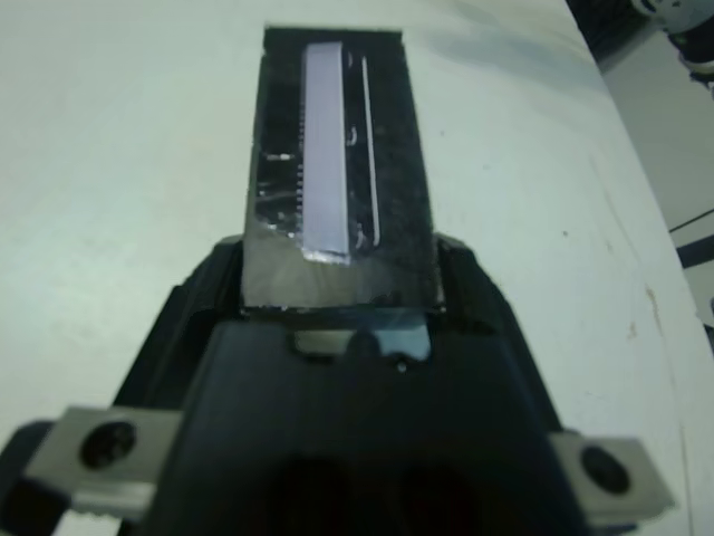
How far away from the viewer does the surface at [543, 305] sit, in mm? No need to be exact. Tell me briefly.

Roughly 166 millimeters.

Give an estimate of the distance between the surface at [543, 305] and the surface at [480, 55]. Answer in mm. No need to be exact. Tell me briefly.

Looks like 213 millimeters.

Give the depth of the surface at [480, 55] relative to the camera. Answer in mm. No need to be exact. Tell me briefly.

It's 263 millimeters away.

